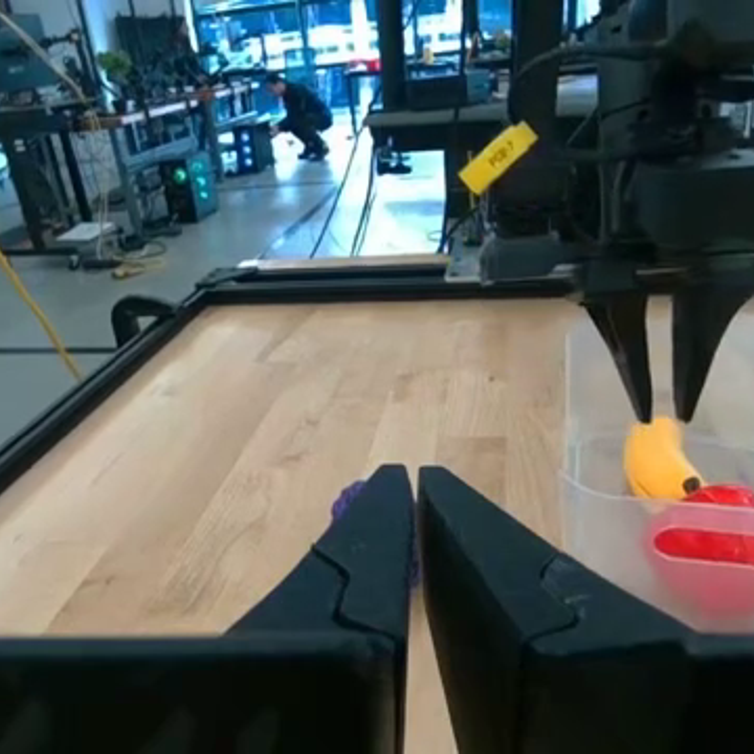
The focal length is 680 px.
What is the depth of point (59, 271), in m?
4.312
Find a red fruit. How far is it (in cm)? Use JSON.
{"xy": [719, 566], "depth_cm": 27.5}
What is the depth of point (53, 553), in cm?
41.1
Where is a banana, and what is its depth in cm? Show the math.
Pixel: (664, 478)
Endpoints: (626, 475), (682, 450)
Apparent size = √((682 - 626)² + (475 - 450)²) = 61 px
Real size ≈ 3.3 cm
Depth = focal length × real size / apparent size = 680 × 3.3 / 61 = 36.8 cm
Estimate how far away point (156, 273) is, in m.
3.916
